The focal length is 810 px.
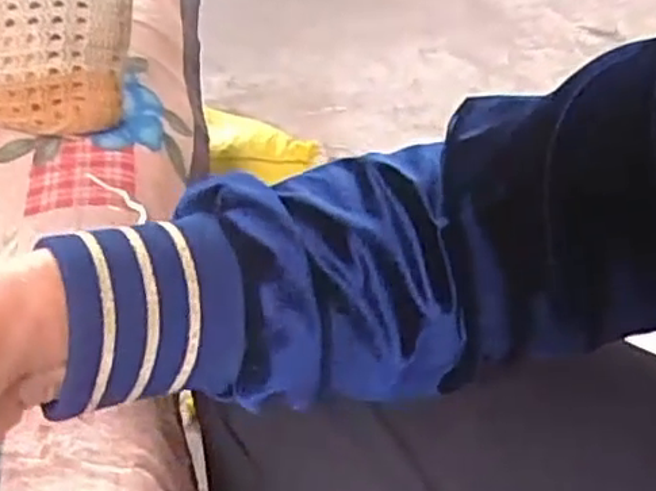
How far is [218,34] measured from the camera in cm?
178.1

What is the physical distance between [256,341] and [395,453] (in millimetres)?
140

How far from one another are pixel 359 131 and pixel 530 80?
0.39 metres

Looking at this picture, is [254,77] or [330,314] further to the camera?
[254,77]

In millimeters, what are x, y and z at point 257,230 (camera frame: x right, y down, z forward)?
(-26, -6, 289)

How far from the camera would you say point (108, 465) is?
358 millimetres

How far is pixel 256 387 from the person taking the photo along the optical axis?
0.956 ft

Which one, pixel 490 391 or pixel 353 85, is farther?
pixel 353 85

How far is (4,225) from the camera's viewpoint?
0.49 metres

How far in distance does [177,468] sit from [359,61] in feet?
4.72

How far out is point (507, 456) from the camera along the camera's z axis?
1.307 feet

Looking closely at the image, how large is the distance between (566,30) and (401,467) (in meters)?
1.60

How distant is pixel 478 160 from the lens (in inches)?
12.62

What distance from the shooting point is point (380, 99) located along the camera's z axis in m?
1.64

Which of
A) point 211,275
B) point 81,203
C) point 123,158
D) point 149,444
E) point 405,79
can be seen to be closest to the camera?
point 211,275

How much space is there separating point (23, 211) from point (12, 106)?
0.09 meters

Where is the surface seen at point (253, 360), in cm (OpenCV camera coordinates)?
(-2.7, 4.1, 28.9)

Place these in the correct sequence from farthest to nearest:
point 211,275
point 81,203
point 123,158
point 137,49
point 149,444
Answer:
point 137,49
point 123,158
point 81,203
point 149,444
point 211,275

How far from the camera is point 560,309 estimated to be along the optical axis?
310 mm

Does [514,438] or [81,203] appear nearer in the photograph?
[514,438]

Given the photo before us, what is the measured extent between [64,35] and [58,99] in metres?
0.04

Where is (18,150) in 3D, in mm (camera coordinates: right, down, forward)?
(-221, -68, 556)

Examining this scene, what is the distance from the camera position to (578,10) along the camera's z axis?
1878mm
